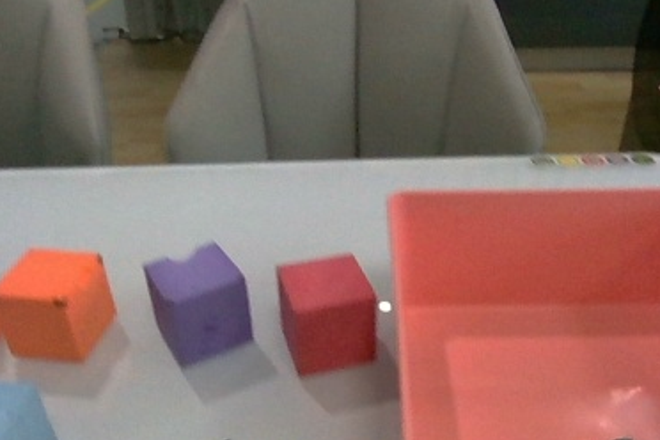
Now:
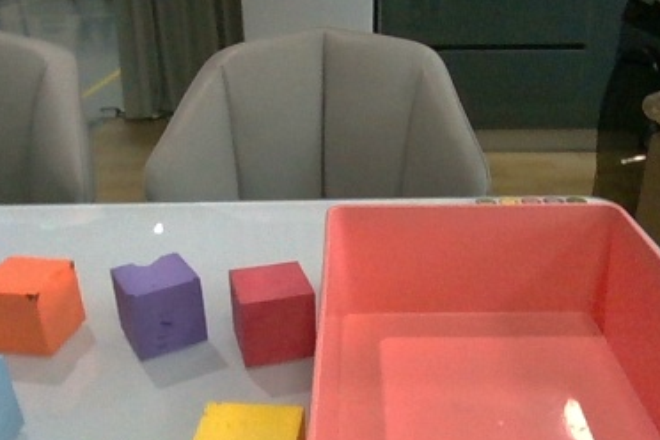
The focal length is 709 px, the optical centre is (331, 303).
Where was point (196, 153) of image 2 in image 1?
[220, 103]
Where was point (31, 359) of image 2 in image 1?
[61, 366]
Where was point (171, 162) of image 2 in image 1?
[193, 114]
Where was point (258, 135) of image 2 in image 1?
[286, 81]
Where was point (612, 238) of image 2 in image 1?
out of view
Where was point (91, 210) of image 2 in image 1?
[111, 174]
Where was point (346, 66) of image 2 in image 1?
[384, 1]
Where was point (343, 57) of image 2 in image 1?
out of view
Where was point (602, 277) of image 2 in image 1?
out of view
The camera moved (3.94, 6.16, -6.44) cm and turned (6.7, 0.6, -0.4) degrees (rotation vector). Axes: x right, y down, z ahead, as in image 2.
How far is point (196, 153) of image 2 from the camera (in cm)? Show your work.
In image 1: (220, 103)
Lens distortion: small
Corrected for the turn = (220, 103) rotated by (-6.7, -0.6, 0.4) degrees = (216, 189)
Parallax in y = 189 - 153 = 36 px
Pixels from centre = 189 - 303 = -114 px
Depth = (focal length * move down - pixels from centre * move ahead) / parallax = (709 * 6.16 - (-114) * (-6.44)) / 36 = (4367.44 - 734.16) / 36 = 3633.28 / 36 = 100.9 cm
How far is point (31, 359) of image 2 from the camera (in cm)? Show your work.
In image 1: (61, 366)
Lens distortion: small
Corrected for the turn = (61, 366) rotated by (-6.7, -0.6, 0.4) degrees = (47, 449)
Parallax in y = 449 - 359 = 90 px
Pixels from centre = 449 - 303 = 146 px
Depth = (focal length * move down - pixels from centre * move ahead) / parallax = (709 * 6.16 - 146 * (-6.44)) / 90 = (4367.44 - (-940.24)) / 90 = 5307.68 / 90 = 59.0 cm
